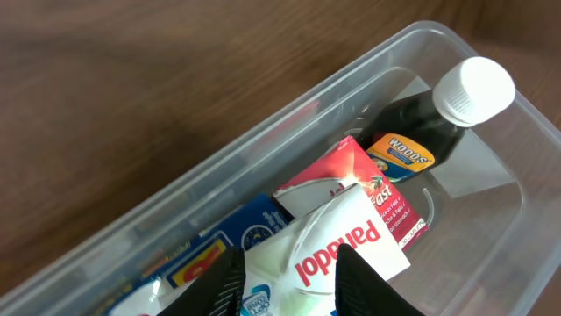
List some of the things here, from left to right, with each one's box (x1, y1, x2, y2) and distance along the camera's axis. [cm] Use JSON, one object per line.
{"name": "clear plastic container", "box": [0, 22, 561, 315], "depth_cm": 23.1}
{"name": "red and white box", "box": [273, 136, 429, 251], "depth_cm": 19.0}
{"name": "dark bottle with white cap", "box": [357, 57, 515, 182], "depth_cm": 16.7}

